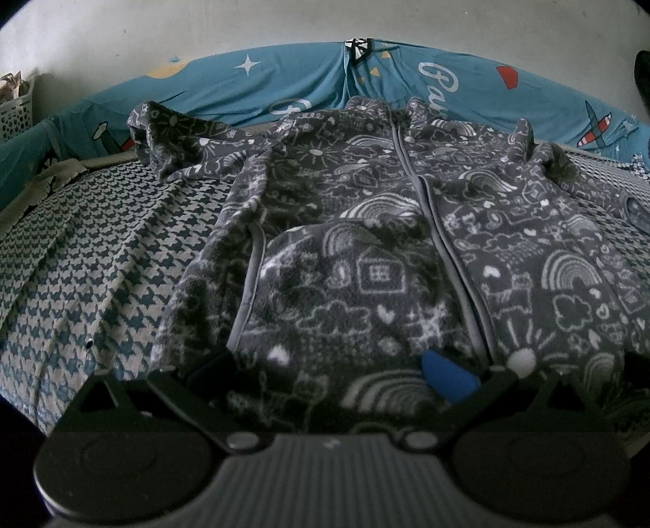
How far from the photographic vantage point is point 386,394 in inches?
5.18

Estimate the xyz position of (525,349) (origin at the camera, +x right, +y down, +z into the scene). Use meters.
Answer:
(0.105, 0.038, 0.137)

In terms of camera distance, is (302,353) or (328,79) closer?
(302,353)

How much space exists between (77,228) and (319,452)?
409 millimetres

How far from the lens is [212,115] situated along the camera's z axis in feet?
1.548

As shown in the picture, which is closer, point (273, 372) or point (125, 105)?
point (273, 372)

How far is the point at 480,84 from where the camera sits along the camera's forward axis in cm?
45.9

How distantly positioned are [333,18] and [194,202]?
0.496 m

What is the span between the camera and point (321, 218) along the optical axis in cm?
25.9

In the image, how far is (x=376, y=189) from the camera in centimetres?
29.8

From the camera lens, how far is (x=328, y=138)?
1.212ft

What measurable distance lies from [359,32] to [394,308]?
609 mm

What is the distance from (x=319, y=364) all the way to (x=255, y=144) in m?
0.309

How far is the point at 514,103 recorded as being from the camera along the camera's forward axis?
0.470 meters

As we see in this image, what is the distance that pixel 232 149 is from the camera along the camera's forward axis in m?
0.338

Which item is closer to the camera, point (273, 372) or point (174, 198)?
point (273, 372)

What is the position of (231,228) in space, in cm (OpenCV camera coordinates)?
(-7.1, -3.6, 20.4)

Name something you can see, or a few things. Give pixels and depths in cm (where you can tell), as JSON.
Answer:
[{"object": "teal printed bolster", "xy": [284, 85], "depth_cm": 45.9}, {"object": "white basket", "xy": [16, 106]}, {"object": "grey fleece jacket", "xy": [365, 252], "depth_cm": 17.9}]
